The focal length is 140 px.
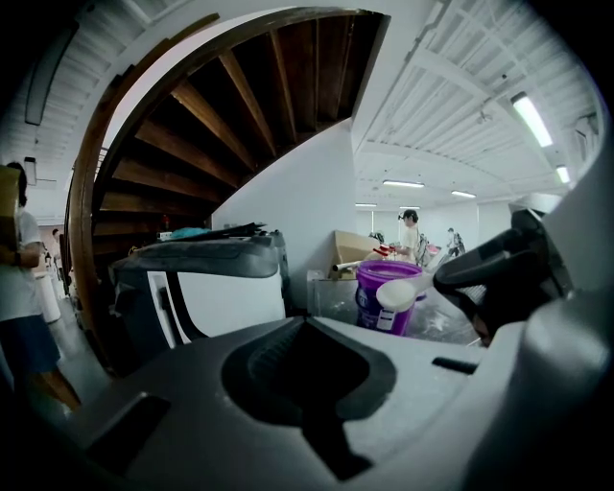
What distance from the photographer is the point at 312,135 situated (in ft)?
4.505

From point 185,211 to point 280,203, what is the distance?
1.006 metres

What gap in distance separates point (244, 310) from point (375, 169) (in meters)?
3.765

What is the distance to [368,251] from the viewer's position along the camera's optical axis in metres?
1.409

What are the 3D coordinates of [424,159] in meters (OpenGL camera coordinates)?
(2.247, 1.622, -1.998)

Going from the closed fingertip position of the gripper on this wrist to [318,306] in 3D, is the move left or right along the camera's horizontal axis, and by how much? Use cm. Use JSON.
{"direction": "right", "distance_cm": 3.8}

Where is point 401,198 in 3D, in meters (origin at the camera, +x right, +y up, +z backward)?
(3.390, 1.650, -4.365)

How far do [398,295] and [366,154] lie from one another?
111.13 inches

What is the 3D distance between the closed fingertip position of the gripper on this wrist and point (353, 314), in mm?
359

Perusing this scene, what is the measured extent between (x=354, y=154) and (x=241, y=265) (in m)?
2.482

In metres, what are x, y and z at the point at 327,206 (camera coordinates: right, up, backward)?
(0.259, 0.440, -1.563)

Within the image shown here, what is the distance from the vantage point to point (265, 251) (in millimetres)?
466

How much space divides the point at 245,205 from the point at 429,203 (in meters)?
6.008

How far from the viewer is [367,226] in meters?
5.407

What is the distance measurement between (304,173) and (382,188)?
3479 millimetres

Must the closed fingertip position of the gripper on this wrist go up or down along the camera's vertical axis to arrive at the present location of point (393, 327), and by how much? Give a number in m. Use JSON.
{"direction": "down", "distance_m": 0.133}

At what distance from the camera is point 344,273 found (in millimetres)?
911

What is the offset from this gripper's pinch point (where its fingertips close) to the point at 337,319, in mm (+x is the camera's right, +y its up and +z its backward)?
(85, -156, -268)

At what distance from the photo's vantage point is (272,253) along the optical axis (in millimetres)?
520

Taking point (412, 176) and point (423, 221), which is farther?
point (423, 221)

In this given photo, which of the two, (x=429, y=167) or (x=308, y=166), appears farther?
(x=429, y=167)

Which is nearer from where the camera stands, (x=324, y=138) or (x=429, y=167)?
(x=324, y=138)

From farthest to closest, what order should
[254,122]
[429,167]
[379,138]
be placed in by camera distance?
[429,167] → [379,138] → [254,122]

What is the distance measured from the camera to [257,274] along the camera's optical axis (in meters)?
0.398

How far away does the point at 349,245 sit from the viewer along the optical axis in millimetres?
1441

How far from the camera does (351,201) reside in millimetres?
1576

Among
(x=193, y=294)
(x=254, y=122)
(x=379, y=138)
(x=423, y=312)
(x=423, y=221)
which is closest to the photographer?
(x=193, y=294)
